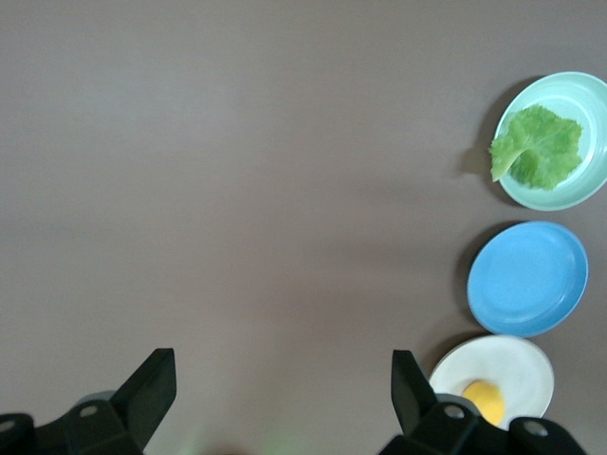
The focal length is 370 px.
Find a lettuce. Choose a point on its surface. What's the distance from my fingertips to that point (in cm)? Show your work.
Where the fingertips would meet: pixel (283, 370), depth ≈ 16.4 cm
Lettuce: pixel (538, 145), depth ≈ 53.9 cm
Ahead = object depth − fingertip depth = 53.9 − 16.4 = 37.5 cm
Right of the fingertips ≈ 35.3 cm
Down from the fingertips ≈ -19.0 cm
Distance = √(ahead² + right² + down²) = √(37.5² + 35.3² + (-19.0)²) = 54.9 cm
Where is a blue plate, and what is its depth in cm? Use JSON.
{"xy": [526, 281], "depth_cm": 60.7}
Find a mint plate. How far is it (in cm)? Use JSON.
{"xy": [580, 190], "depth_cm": 56.4}
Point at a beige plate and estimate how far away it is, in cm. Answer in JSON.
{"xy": [502, 360], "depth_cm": 64.3}
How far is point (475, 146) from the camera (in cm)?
55.8
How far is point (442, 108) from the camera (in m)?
0.542
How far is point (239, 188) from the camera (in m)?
0.558
